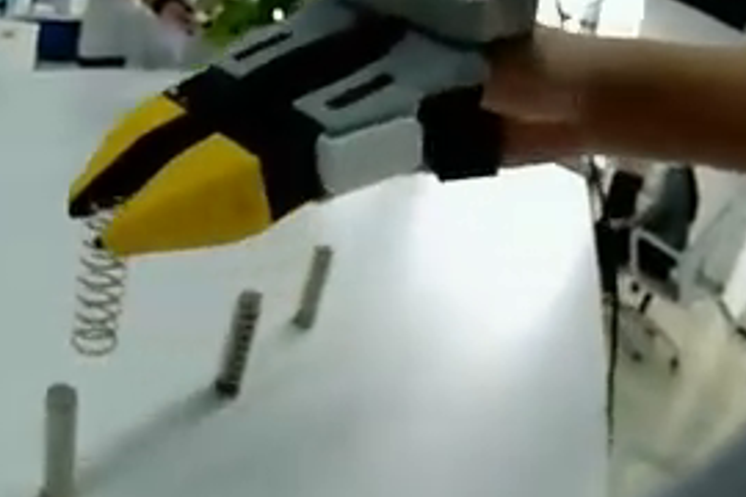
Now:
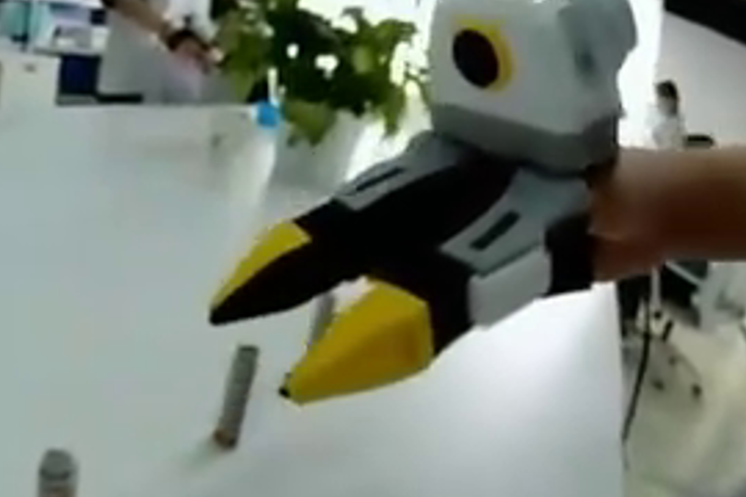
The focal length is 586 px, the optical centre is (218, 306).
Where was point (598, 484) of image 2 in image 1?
[587, 439]
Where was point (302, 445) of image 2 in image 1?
[301, 396]
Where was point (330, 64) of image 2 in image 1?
hidden
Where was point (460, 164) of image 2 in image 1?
moved
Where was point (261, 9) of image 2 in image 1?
out of view
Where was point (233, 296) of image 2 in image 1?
moved
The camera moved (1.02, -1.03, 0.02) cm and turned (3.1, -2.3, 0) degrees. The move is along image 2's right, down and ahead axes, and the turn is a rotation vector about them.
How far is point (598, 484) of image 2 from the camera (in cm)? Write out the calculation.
Match in image 1: (587, 439)
Lens distortion: too large to triangulate
Depth ~ 31.1 cm
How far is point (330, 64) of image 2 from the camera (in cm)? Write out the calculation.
Match in image 1: hidden, so can't triangulate
Depth ~ 86.6 cm
